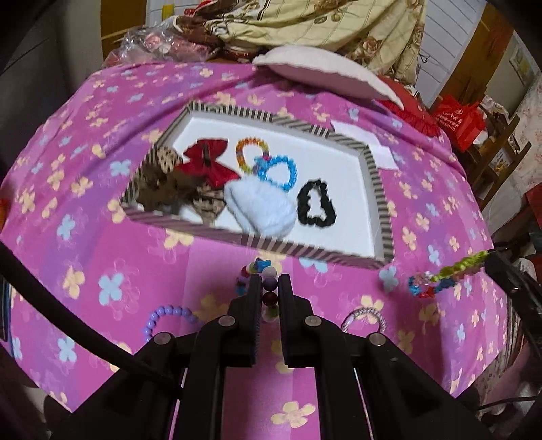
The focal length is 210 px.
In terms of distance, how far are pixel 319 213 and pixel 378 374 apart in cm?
24.0

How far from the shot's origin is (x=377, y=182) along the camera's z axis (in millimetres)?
293

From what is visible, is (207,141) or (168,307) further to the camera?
(207,141)

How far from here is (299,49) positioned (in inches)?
15.21

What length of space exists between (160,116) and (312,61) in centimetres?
36.5

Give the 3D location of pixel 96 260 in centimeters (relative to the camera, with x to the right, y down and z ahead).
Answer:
(-21.0, 4.0, 18.2)

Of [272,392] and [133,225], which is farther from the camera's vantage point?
[133,225]

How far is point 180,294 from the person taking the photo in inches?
7.57

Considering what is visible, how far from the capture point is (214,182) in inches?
9.22

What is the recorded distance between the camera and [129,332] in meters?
0.16

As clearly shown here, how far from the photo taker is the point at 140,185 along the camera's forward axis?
8.61 inches

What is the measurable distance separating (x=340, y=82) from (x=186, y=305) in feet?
1.87

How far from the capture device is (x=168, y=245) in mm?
214

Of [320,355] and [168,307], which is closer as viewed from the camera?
[320,355]

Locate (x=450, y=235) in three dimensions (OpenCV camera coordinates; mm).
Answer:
(394, 18, 333)

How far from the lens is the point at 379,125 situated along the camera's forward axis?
0.46 metres

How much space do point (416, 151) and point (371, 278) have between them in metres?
0.47

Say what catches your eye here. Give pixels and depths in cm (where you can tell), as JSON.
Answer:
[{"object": "purple bead bracelet", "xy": [162, 317]}, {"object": "pale twisted hair tie", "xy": [364, 316]}, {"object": "pink flowered bedspread", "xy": [102, 254], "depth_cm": 18.7}, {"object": "multicoloured bead bracelet", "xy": [267, 288]}, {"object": "black scrunchie", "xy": [316, 203], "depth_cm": 28.2}]
